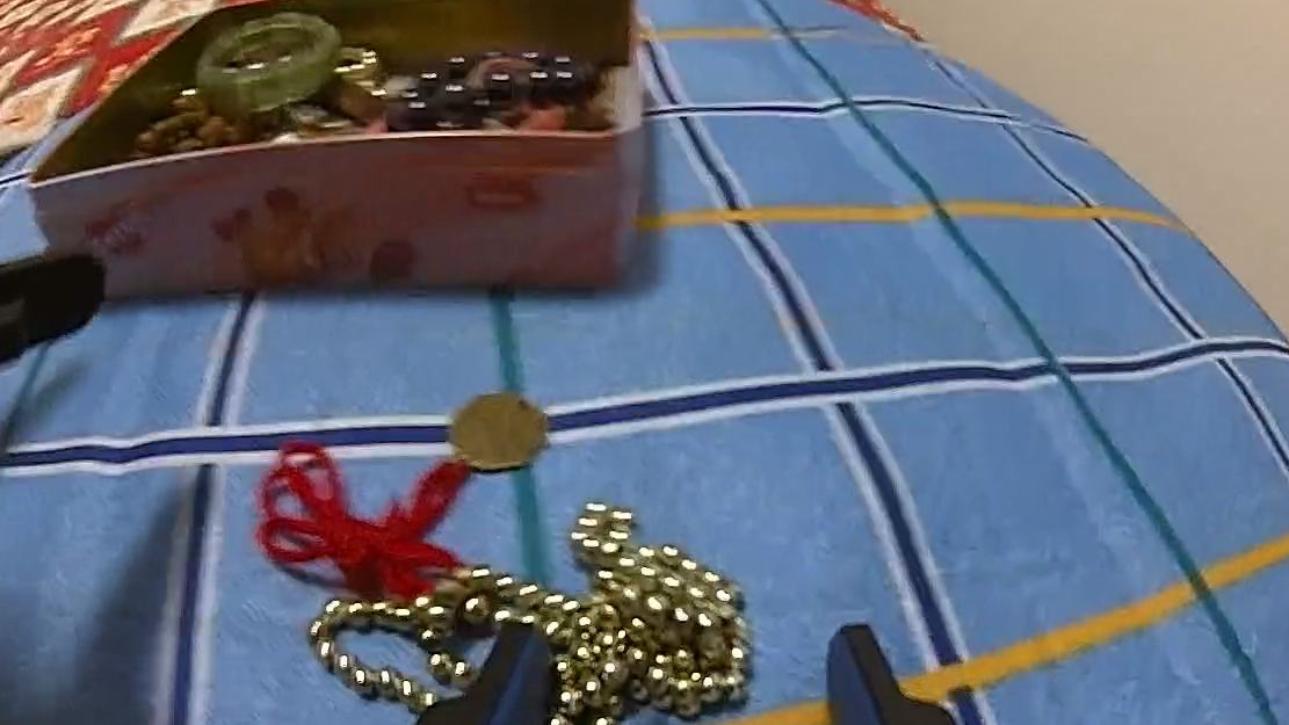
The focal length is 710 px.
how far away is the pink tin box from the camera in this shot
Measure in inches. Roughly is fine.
7 inches
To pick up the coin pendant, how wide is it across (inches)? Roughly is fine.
1 inch
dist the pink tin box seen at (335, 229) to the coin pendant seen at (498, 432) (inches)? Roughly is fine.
3 inches
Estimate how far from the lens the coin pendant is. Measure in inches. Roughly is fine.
6 inches
